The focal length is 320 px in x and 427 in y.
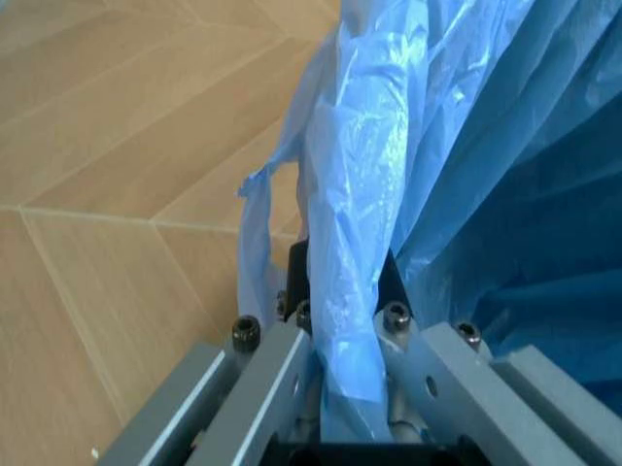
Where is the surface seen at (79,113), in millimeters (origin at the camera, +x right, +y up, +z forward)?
(-411, 164, 560)

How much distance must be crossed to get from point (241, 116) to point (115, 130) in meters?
0.222

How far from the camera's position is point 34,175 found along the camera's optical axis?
503mm

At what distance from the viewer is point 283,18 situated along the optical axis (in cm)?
73.7

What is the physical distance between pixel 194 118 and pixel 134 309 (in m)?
0.284

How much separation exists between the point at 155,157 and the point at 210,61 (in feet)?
0.694

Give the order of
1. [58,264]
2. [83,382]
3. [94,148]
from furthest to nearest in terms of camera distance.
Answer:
1. [94,148]
2. [58,264]
3. [83,382]

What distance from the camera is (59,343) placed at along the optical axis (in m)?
0.412

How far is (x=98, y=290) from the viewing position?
1.463 ft

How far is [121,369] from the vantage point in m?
0.410

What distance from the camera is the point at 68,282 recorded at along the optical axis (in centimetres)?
44.5

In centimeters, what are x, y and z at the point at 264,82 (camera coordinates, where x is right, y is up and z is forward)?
(-8.9, 23.7, 64.8)

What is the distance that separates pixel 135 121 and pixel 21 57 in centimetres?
25.1

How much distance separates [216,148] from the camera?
1.858ft

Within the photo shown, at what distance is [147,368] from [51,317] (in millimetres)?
144

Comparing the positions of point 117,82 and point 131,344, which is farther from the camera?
point 117,82

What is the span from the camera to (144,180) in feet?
1.716

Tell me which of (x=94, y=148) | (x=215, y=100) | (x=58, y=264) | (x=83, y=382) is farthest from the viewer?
(x=215, y=100)

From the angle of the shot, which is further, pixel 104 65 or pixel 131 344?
pixel 104 65

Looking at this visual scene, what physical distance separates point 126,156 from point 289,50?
1.228 ft

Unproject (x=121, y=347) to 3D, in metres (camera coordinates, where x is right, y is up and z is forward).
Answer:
(-0.251, -0.114, 0.421)

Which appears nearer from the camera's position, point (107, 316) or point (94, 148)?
point (107, 316)

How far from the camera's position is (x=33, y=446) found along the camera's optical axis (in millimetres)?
364
